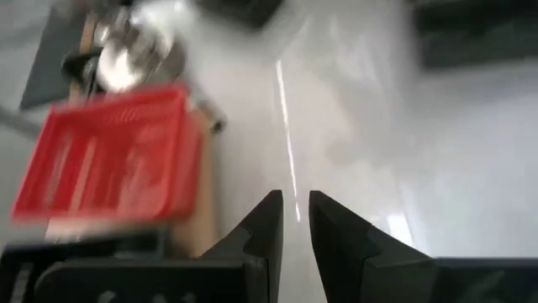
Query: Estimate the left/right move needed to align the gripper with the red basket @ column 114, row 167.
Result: left: 19.0 centimetres
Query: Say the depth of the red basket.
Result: 30.9 centimetres
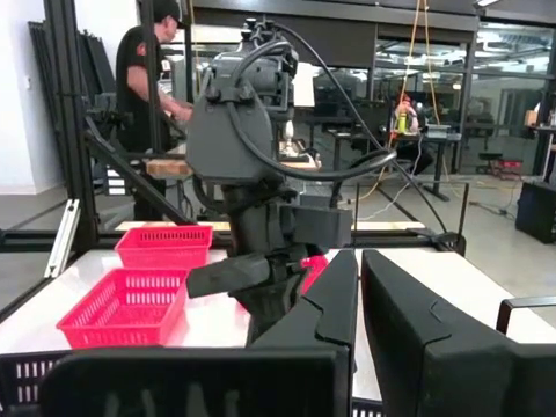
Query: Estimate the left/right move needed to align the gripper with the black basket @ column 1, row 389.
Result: left: 32.0 centimetres
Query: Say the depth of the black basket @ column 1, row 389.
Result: 35.0 centimetres
